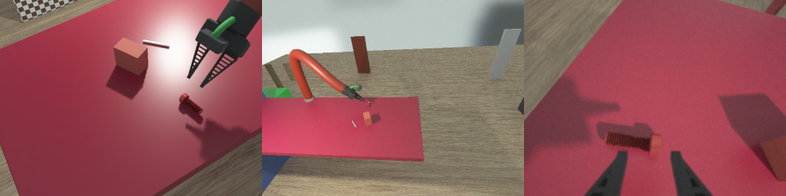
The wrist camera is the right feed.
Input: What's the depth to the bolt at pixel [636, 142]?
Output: 14.6 cm
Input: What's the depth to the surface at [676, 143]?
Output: 16.9 cm
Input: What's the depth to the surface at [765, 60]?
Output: 27.6 cm
